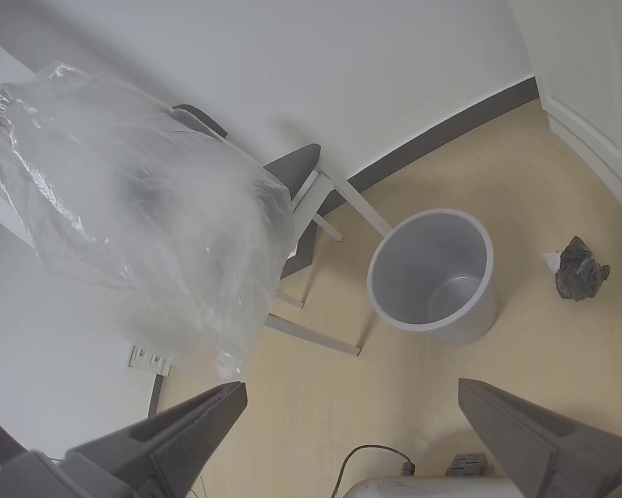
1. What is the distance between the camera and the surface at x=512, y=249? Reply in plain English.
I'd estimate 43.0 centimeters.
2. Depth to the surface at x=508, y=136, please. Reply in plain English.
Close to 57.4 centimeters.
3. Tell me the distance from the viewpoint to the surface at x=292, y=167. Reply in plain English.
46.9 centimeters, roughly.
